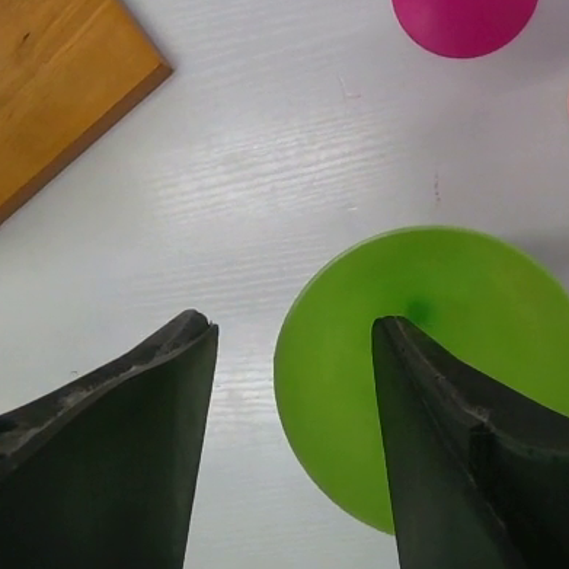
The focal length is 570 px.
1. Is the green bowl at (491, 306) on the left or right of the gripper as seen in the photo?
right
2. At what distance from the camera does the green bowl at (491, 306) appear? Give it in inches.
5.9 inches
